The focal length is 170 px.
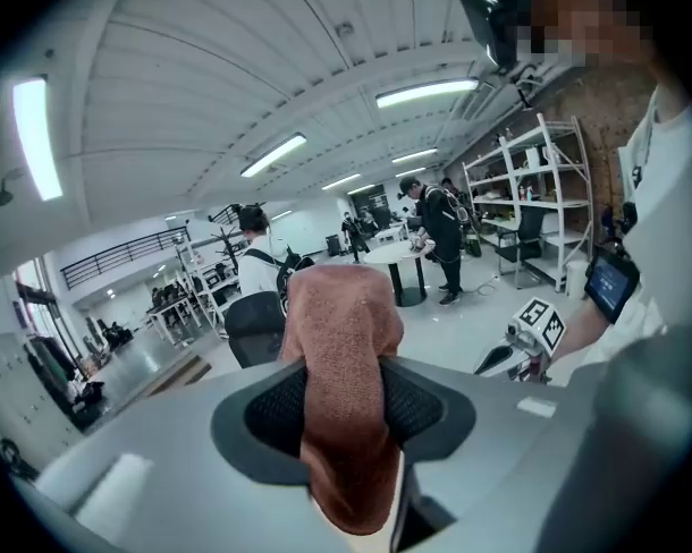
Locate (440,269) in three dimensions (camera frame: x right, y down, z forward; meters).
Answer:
(1.767, -0.134, 2.968)

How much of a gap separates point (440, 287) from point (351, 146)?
325.3 cm

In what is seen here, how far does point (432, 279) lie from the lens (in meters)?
2.715

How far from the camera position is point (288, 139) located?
1.718 metres

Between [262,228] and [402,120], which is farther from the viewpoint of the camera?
[402,120]

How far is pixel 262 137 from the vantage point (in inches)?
64.65

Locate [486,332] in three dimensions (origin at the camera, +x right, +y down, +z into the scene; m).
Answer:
(1.366, 0.550, 1.366)

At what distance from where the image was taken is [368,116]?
84.21 inches

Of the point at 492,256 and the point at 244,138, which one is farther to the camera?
the point at 492,256

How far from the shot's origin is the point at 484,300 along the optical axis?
1.761 meters

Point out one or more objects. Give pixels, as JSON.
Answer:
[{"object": "cloth", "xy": [344, 324]}]

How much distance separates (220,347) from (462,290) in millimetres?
3952

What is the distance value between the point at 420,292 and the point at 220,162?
11.763 ft

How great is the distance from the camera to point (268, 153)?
6.084 feet

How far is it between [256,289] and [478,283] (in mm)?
2688

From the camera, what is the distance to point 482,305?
1.715 m

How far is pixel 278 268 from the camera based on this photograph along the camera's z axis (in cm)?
97.2

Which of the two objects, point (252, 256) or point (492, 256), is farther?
point (492, 256)
